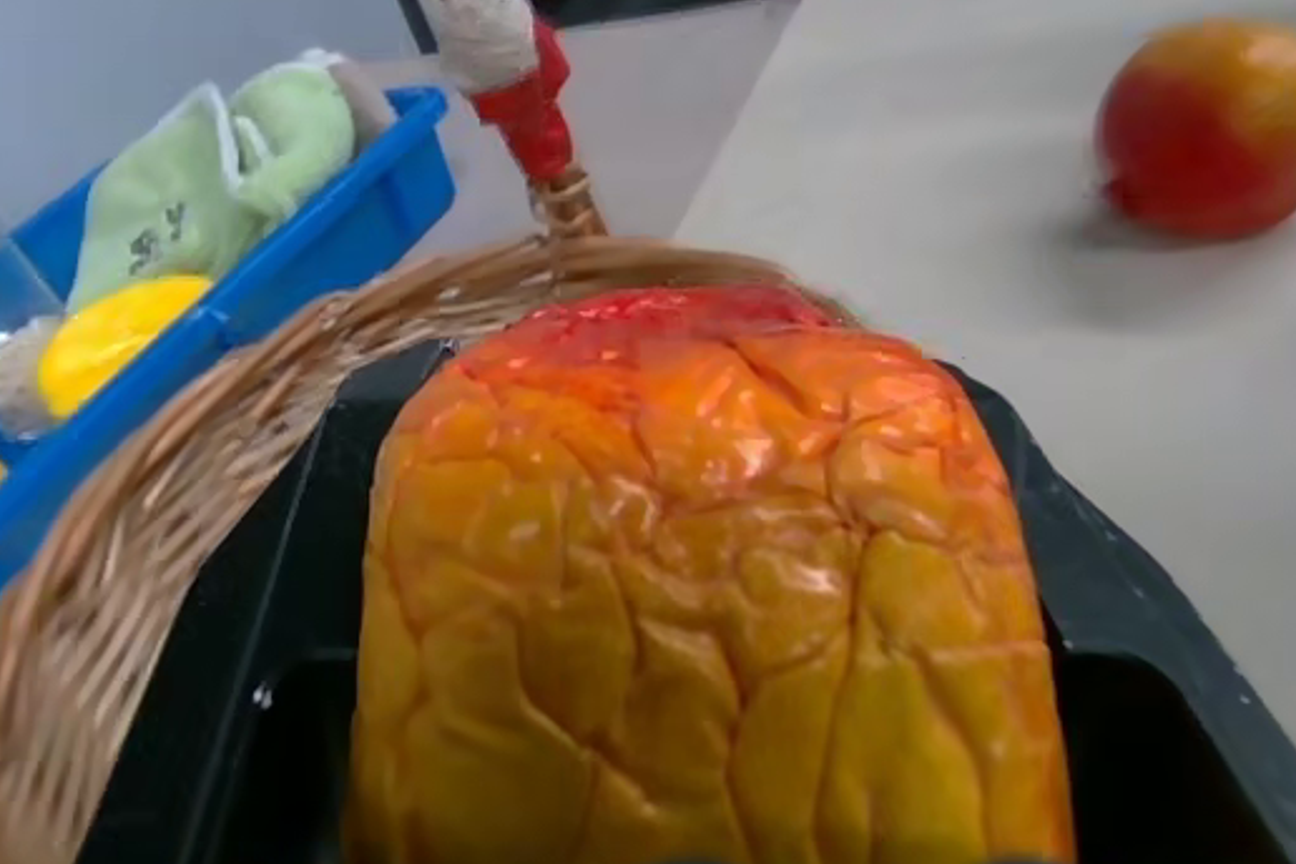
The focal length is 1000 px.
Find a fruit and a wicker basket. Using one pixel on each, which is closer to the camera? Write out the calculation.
Fruit: at (702, 606), depth: about 5.7 cm
Wicker basket: at (71, 644), depth: about 22.6 cm
Compare the depths: 5.7 < 22.6
Answer: fruit
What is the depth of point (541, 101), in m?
0.23
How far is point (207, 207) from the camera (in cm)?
46.9
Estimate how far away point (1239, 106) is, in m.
0.29
